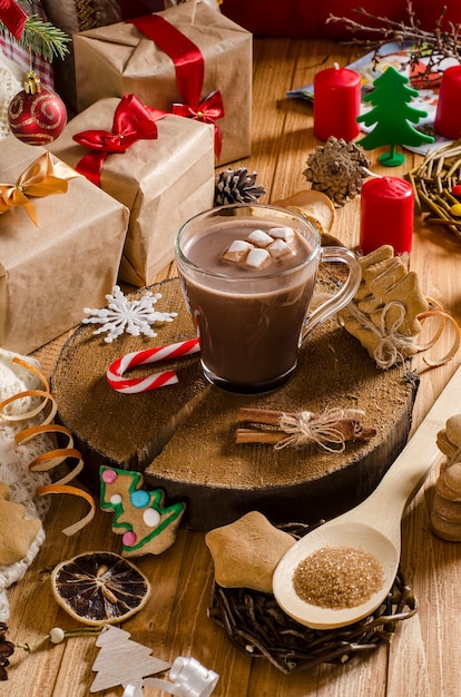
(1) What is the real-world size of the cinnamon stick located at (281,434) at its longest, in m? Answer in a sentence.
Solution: The longest side of the cinnamon stick located at (281,434) is approximately 0.078 m.
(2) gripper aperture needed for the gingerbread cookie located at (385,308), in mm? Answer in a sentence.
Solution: The width of the gingerbread cookie located at (385,308) is 53 mm.
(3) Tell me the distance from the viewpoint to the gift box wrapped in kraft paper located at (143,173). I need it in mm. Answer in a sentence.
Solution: From where the picture was taken, the gift box wrapped in kraft paper located at (143,173) is about 973 mm away.
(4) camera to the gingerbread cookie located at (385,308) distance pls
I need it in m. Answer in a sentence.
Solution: The gingerbread cookie located at (385,308) has a depth from the camera of 0.860 m.
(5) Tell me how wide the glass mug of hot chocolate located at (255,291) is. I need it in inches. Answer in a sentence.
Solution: For the glass mug of hot chocolate located at (255,291), the width is 3.9 in.
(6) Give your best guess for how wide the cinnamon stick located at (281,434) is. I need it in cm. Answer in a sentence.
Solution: To grasp the cinnamon stick located at (281,434), the gripper must open about 1.4 cm.
